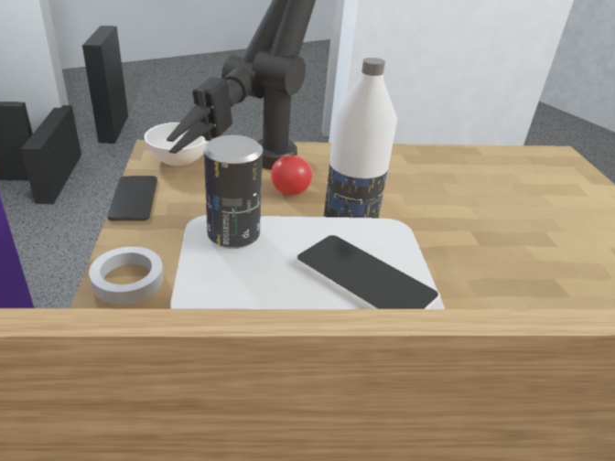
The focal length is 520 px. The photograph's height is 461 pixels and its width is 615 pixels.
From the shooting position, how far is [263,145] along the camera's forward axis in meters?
1.090

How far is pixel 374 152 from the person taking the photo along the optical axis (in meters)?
0.739

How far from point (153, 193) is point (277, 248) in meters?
0.429

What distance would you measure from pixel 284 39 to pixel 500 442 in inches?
32.34

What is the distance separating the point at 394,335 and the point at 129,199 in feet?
2.520

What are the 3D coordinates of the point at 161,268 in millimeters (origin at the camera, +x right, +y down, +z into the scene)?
(-217, 57, 759)

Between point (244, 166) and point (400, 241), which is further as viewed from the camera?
point (400, 241)

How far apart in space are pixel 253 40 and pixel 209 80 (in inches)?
6.03

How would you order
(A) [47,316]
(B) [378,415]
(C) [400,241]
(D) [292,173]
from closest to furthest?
(A) [47,316] < (B) [378,415] < (C) [400,241] < (D) [292,173]

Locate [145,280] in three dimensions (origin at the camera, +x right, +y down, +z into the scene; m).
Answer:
(-0.235, 0.072, 0.734)

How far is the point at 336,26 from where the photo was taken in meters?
2.723

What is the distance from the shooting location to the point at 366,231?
67.2 cm

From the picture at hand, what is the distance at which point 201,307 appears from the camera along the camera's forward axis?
20.98 inches

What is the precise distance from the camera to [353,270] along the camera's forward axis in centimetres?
59.2

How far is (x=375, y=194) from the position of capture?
78.6 centimetres

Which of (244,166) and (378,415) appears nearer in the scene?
(378,415)

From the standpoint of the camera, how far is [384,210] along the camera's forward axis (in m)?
0.985
